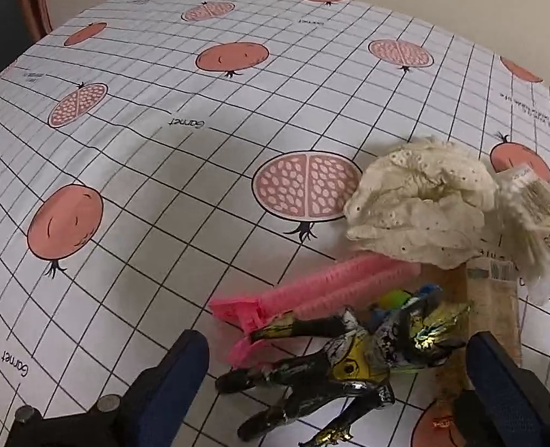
Can you tell how far the surface at x=488, y=216 is from the camera?
[A] 0.427 metres
[B] 0.117 metres
[C] 0.277 metres
[D] 0.180 metres

D

Depth of the surface at x=210, y=445 from the viewer?
[A] 0.135 metres
[B] 0.040 metres
[C] 0.060 metres
[D] 0.090 metres

A

The surface at x=166, y=410 — depth?
[A] 0.040 metres
[B] 0.021 metres
[C] 0.075 metres
[D] 0.011 metres

C

Has the surface at x=334, y=128 got more than 0.16 metres of space between it and the camera?
[A] No
[B] Yes

B

Am I right that the surface at x=113, y=206 is closer to the camera than the surface at x=521, y=228, or not?
[A] No
[B] Yes

A

Along the viewing direction, how far away is the surface at x=497, y=166?
[A] 0.151 metres
[B] 0.325 metres
[C] 0.222 metres

C

How much distance lies between the surface at x=210, y=445 and the surface at x=521, y=228, point to point?
[A] 0.427 metres
[B] 0.212 metres
[C] 0.863 metres
[D] 0.105 metres

B

